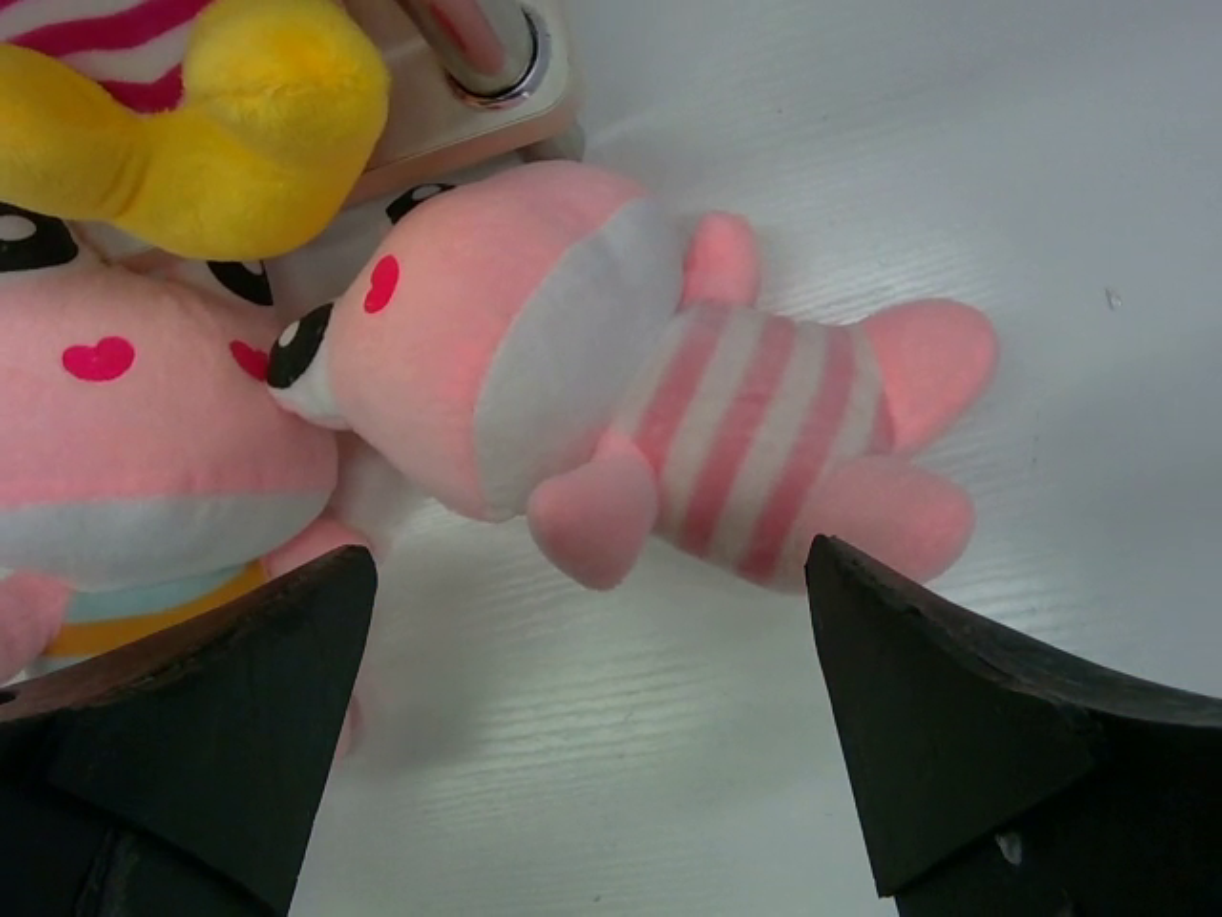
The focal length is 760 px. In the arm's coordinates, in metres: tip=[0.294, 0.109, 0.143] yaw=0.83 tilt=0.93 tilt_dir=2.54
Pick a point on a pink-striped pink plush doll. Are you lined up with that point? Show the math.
Pink-striped pink plush doll: pixel (558, 358)
Where the gripper would land if lowered straight down: (621, 549)
Offset right in the picture ≈ -0.015 m
Offset up in the picture ≈ 0.047 m
Picture right, in the arm's axes = (cos(yaw), sin(yaw)) = (cos(0.83), sin(0.83)) = (0.675, 0.738)
Picture up, in the arm's axes = (-sin(yaw), cos(yaw)) = (-0.738, 0.675)
Move = offset right × picture right + offset up × picture up = -0.015 × (0.675, 0.738) + 0.047 × (-0.738, 0.675) = (-0.045, 0.021) m
New position = tip + move = (0.294, 0.109) + (-0.045, 0.021) = (0.249, 0.130) m
Length of the move = √((-0.045)² + 0.021²) = 0.050 m
Lined up (within 0.02 m)? 0.050 ≥ 0.02, so no
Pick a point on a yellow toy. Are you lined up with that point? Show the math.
Yellow toy: pixel (235, 172)
Where the gripper would land if lowered straight down: (621, 549)
Offset right in the picture ≈ -0.079 m
Offset up in the picture ≈ 0.086 m
Picture right, in the arm's axes = (cos(yaw), sin(yaw)) = (cos(0.83), sin(0.83)) = (0.675, 0.738)
Picture up, in the arm's axes = (-sin(yaw), cos(yaw)) = (-0.738, 0.675)
Move = offset right × picture right + offset up × picture up = -0.079 × (0.675, 0.738) + 0.086 × (-0.738, 0.675) = (-0.117, 0.000) m
New position = tip + move = (0.294, 0.109) + (-0.117, 0.000) = (0.177, 0.109) m
Length of the move = √((-0.117)² + 0.000²) = 0.117 m
Lined up (within 0.02 m)? 0.117 ≥ 0.02, so no
